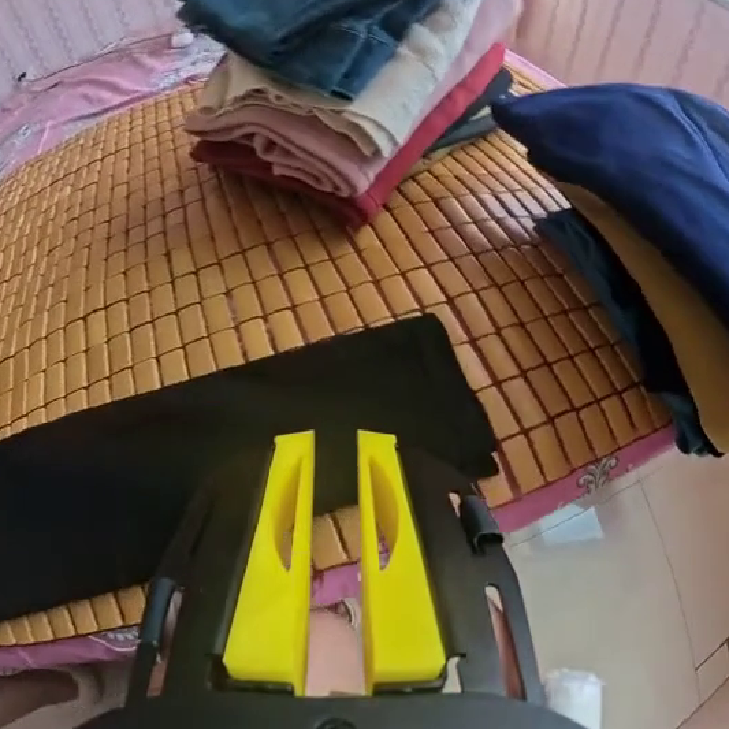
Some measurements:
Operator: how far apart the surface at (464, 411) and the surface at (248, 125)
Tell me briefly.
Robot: About 33.4 cm, straight-line.
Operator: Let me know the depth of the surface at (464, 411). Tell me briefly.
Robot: It's about 31.0 cm away.
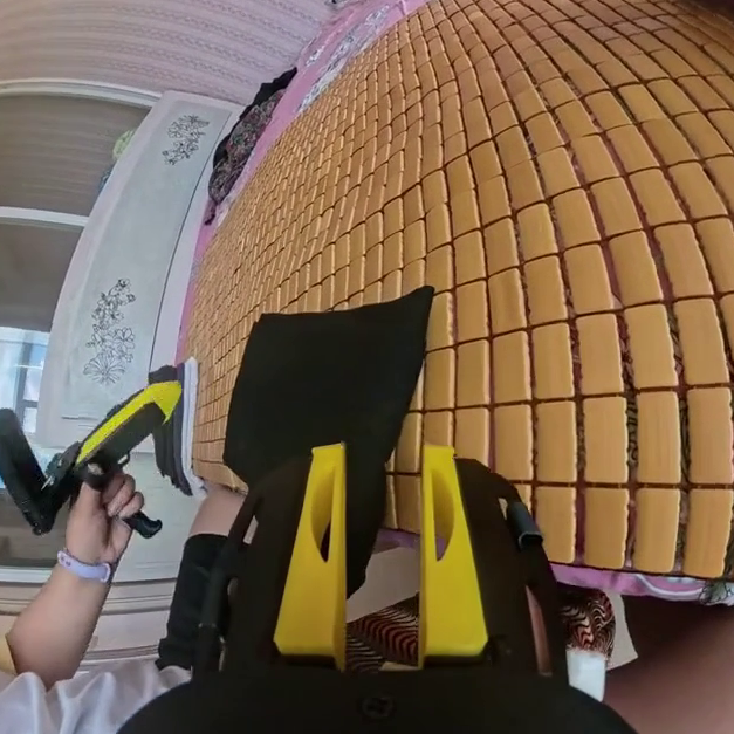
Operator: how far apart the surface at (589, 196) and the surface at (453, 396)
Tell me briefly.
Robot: About 17.0 cm, straight-line.
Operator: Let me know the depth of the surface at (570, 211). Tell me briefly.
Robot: It's about 18.6 cm away.
